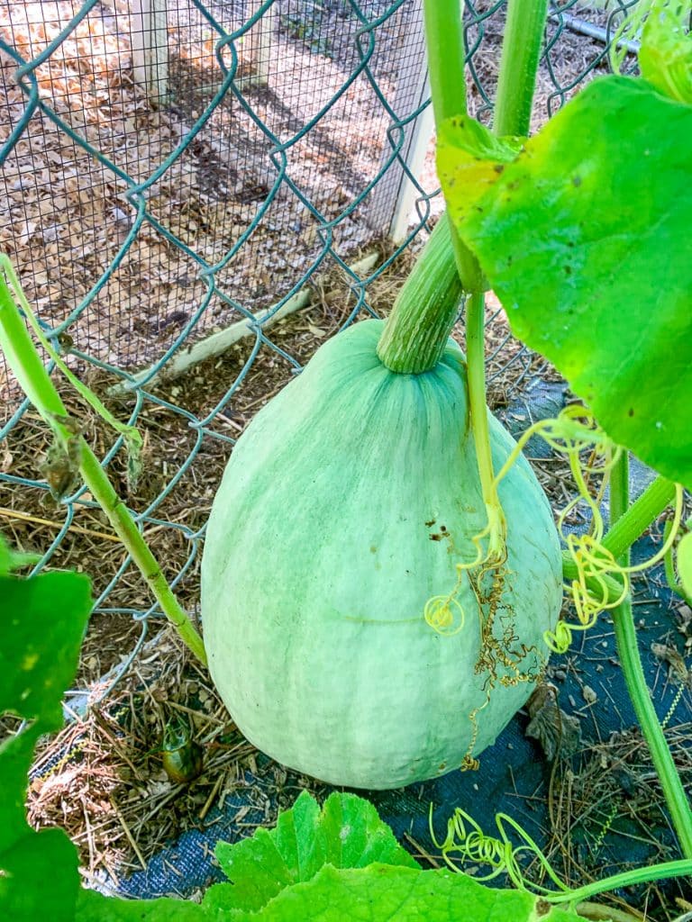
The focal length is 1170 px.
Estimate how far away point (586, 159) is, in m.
0.457
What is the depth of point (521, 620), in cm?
72.3
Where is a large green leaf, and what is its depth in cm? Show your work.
Location: (303, 850)
Endpoints: (206, 894), (382, 822)
Apparent size = sqrt((382 - 206)**2 + (894 - 822)**2) = 190 px
Physical size ~ 11.5 cm
Distance = focal length * physical size / apparent size = 1170 * 11.5 / 190 = 70.8 cm
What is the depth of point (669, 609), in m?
1.050
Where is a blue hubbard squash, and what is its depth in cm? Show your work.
Location: (368, 571)
Endpoints: (363, 784), (371, 320)
Apparent size = sqrt((371 - 363)**2 + (784 - 320)**2) = 464 px
Physical size ~ 27.7 cm
Distance = focal length * physical size / apparent size = 1170 * 27.7 / 464 = 69.8 cm
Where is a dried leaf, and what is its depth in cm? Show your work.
Location: (551, 724)
Endpoints: (536, 689), (567, 755)
Apparent size = sqrt((567 - 536)**2 + (755 - 689)**2) = 73 px
Physical size ~ 5.7 cm
Distance = focal length * physical size / apparent size = 1170 * 5.7 / 73 = 91.4 cm
